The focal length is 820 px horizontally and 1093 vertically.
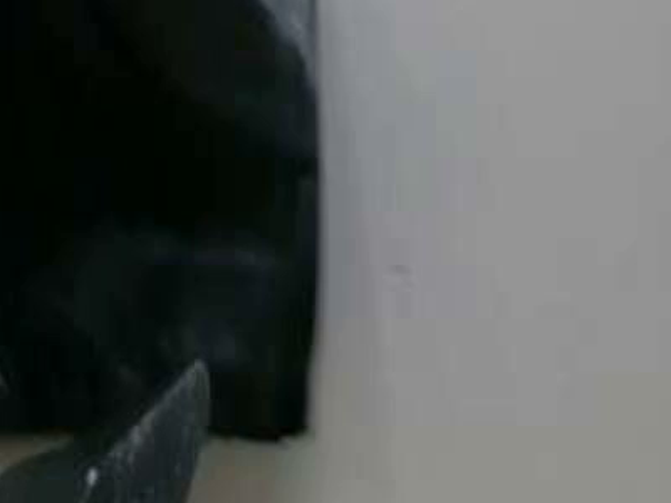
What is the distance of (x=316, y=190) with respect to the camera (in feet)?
1.267

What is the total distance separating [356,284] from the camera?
1.498ft

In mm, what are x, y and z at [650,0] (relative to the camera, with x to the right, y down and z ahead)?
(167, -100, 415)

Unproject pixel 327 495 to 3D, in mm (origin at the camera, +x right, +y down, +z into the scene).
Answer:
(-3, 105, 469)

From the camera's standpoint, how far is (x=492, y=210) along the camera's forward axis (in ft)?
1.438

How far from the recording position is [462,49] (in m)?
0.437

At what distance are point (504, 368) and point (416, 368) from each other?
4.8 centimetres

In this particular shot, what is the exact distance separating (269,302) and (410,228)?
9.4 centimetres

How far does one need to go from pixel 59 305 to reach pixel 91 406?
0.042 meters

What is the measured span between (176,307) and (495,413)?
0.173 metres

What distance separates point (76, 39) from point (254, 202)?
111 mm

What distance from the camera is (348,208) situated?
1.492ft

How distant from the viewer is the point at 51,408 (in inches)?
18.08

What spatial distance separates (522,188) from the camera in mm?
434

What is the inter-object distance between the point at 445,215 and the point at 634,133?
108 millimetres

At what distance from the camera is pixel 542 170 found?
1.414ft

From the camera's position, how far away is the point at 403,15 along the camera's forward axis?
443 mm

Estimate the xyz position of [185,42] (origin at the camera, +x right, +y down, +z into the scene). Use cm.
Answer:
(-6.8, -7.4, 40.6)
